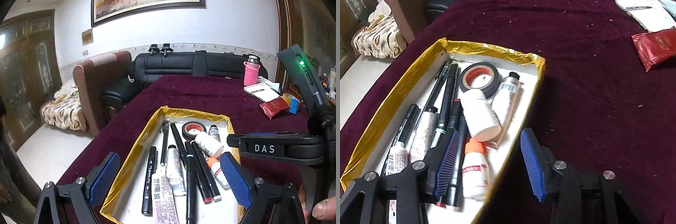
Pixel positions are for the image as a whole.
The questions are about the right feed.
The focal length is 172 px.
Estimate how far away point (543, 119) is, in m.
0.204
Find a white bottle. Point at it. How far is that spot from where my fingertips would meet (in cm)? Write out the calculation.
Where the fingertips would meet: pixel (490, 136), depth ≈ 12.9 cm
White bottle: pixel (480, 114), depth ≈ 18.5 cm
Ahead = object depth - fingertip depth = 18.5 - 12.9 = 5.6 cm
Right of the fingertips ≈ -1.0 cm
Down from the fingertips ≈ -0.9 cm
Total distance = √(ahead² + right² + down²) = √(5.6² + (-1.0)² + (-0.9)²) = 5.8 cm
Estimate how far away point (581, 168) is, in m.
0.154
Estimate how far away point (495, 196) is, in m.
0.157
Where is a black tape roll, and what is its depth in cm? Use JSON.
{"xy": [480, 78], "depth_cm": 25.9}
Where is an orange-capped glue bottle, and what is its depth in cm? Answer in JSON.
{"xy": [475, 170], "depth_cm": 15.6}
